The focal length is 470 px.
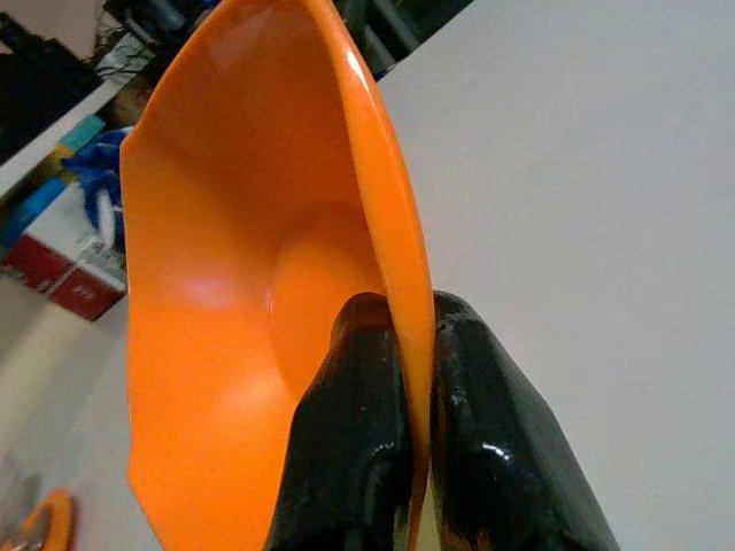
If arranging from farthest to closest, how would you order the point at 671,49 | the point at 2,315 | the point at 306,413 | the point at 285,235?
the point at 2,315, the point at 671,49, the point at 285,235, the point at 306,413

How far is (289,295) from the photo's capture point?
0.599 feet

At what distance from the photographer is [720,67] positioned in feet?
0.735

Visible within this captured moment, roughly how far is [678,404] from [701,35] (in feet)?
0.690

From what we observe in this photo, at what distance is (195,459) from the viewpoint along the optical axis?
18.8 centimetres

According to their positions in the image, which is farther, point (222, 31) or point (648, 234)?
point (648, 234)

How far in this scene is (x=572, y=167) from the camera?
255 mm

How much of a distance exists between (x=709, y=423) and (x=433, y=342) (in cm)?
12.7

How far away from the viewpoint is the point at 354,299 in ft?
0.262

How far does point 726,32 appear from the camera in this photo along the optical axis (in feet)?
0.771

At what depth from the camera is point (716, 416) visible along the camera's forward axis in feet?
0.464

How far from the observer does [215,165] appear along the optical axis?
0.587 feet

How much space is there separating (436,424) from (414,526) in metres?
0.017

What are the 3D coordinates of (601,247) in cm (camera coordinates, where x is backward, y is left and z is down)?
(-21.1, -10.8, -0.9)

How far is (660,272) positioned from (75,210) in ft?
3.636

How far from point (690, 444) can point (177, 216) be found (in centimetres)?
20.5

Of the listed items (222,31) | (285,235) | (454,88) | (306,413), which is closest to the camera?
(306,413)

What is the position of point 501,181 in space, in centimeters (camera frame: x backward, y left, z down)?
(-29.2, -8.6, -5.4)

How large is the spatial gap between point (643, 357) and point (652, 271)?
1.54 inches

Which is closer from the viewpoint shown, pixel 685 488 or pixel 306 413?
pixel 306 413

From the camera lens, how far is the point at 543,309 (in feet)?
0.697

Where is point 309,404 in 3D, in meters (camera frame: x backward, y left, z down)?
(-0.061, 0.008, 0.018)

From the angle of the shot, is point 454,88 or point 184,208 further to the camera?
point 454,88
